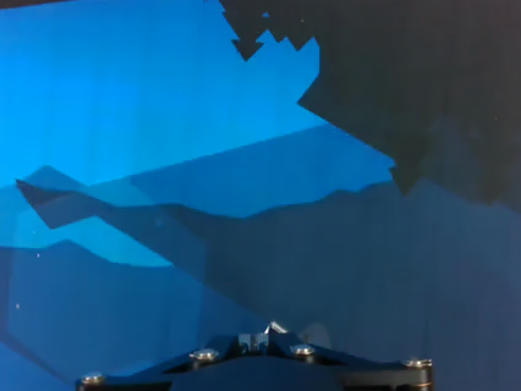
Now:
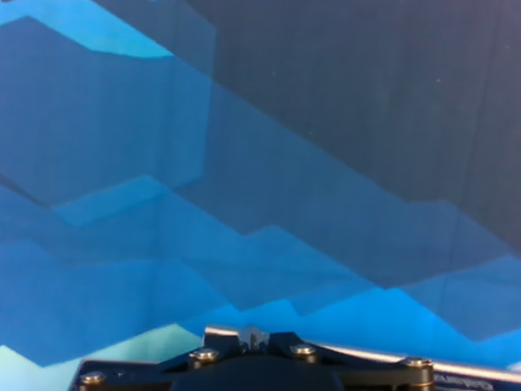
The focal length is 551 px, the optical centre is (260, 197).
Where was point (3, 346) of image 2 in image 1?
out of view
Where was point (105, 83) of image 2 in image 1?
[120, 287]
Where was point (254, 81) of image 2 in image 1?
[237, 284]
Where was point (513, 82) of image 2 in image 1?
[457, 284]
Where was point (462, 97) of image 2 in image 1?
[414, 296]
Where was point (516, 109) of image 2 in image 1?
[463, 307]
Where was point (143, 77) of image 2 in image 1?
[150, 282]
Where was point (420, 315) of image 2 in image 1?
out of view
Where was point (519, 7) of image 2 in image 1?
[454, 223]
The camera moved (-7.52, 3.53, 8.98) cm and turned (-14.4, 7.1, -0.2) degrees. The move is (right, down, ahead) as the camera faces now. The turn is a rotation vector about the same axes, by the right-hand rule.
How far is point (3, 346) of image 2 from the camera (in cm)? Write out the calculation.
Same point in image 1: out of view, so can't triangulate
Estimated depth ≈ 40.8 cm
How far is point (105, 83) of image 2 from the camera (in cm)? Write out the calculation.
Same point in image 1: (120, 287)
Lens distortion: small
Without the rotation = (120, 287) rotated by (14.4, -7.1, 0.2) degrees = (46, 148)
Shift in y = 148 - 83 = 65 px
Pixels from centre = 148 - 197 = -49 px
Depth = (focal length · move down - pixels from centre · move ahead) / shift = (551 · 3.53 - (-49) · 8.98) / 65 = (1945.03 - (-440.02)) / 65 = 2385.05 / 65 = 36.7 cm
